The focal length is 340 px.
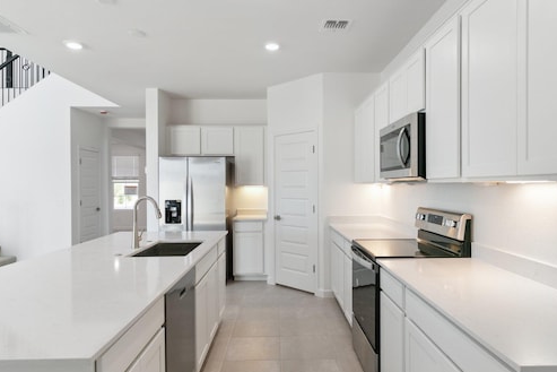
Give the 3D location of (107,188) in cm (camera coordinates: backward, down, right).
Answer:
(-687, 4, -340)

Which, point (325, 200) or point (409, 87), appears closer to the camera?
point (409, 87)

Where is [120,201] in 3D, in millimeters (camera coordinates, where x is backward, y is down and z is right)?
(-10476, 481, -4817)

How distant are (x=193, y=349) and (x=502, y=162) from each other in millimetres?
2032

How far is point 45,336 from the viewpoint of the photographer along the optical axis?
1092mm

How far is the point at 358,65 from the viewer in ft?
13.3

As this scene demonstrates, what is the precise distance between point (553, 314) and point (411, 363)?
70cm

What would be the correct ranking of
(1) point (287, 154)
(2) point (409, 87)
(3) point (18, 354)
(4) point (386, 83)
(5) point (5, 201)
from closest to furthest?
1. (3) point (18, 354)
2. (2) point (409, 87)
3. (4) point (386, 83)
4. (1) point (287, 154)
5. (5) point (5, 201)

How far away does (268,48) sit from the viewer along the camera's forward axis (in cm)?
352

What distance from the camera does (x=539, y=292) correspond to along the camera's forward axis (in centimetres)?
151

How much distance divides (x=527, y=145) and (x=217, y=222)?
13.1 ft

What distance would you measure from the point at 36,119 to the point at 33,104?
0.25 m

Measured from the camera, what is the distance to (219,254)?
319 centimetres

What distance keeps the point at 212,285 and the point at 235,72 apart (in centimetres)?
265

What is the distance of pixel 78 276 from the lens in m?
1.79

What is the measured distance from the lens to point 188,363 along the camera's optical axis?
2062mm

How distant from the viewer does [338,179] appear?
4.26 meters

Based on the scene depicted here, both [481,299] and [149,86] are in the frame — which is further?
[149,86]

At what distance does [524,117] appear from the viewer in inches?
51.1

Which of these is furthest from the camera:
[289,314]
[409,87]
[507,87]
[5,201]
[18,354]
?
[5,201]

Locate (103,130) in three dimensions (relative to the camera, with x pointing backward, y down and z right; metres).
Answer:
(-6.89, -1.11, -3.50)

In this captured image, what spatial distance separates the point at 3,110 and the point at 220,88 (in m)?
3.77

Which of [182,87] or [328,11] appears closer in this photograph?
[328,11]
